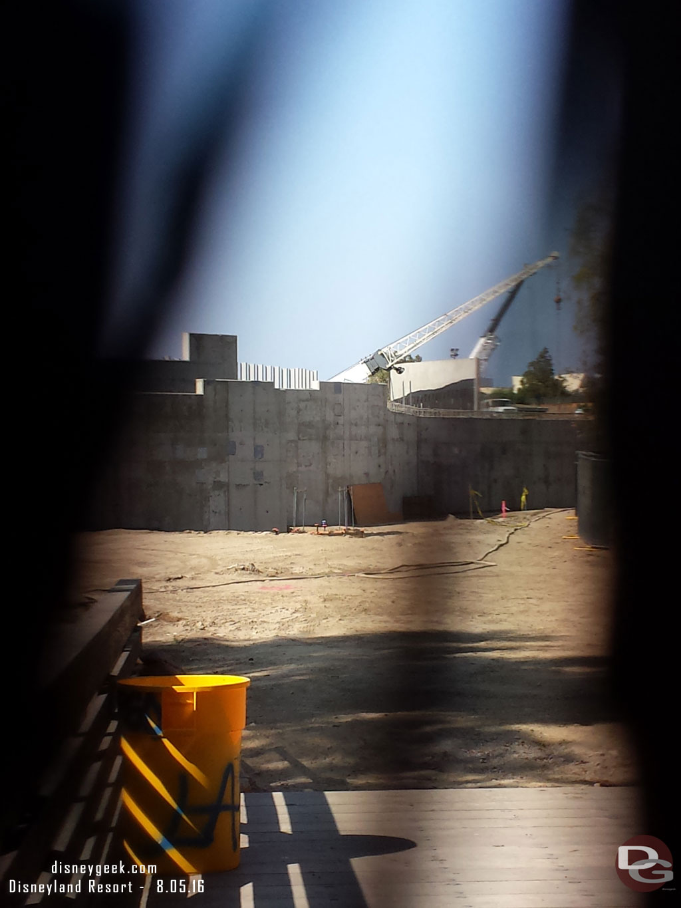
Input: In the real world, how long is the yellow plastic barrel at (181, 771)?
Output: 2.6 feet.
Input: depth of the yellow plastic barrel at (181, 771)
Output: 16.4 feet.
